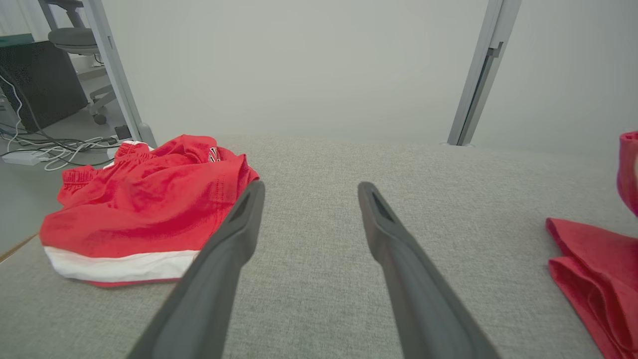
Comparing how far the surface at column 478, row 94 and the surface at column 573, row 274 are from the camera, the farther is the surface at column 478, row 94.
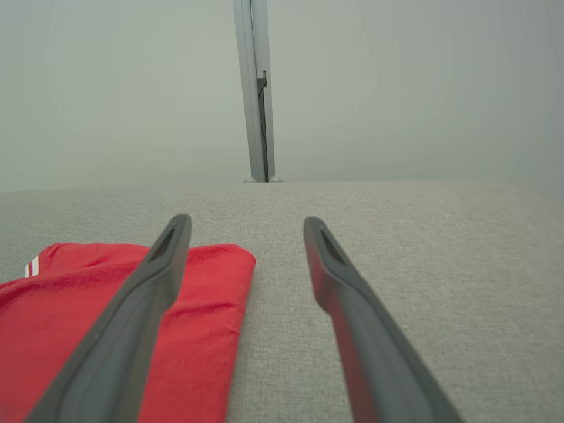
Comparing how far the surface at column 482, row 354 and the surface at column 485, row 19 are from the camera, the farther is the surface at column 485, row 19.
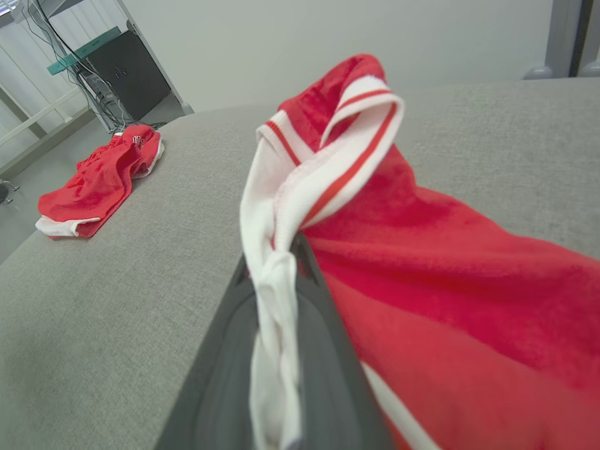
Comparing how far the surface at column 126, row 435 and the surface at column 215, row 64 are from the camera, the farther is the surface at column 215, row 64.
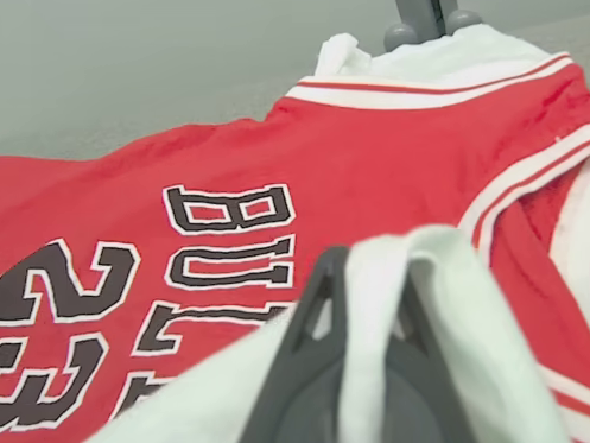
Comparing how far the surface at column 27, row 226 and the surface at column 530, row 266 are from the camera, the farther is the surface at column 27, row 226.
